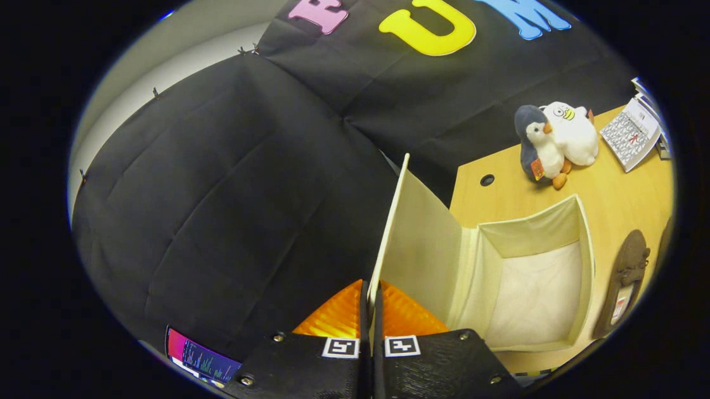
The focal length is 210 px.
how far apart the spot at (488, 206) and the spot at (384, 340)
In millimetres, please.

613 mm

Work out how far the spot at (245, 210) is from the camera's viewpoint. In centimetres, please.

62.6 cm

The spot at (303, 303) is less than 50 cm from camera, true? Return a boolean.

False

